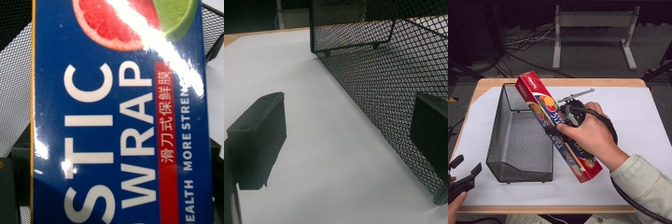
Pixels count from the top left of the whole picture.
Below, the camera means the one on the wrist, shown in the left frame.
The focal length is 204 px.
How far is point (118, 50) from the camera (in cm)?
7.0
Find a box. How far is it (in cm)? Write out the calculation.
Position in the image: (120, 116)
Edge pixels: (31, 112), (207, 112)
Size in pixels = 207 - 31 = 176 px
Real size: about 5.9 cm
Distance = focal length * real size / size in pixels = 204 * 5.9 / 176 = 6.8 cm
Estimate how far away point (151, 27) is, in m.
0.071
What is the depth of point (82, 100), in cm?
6.9
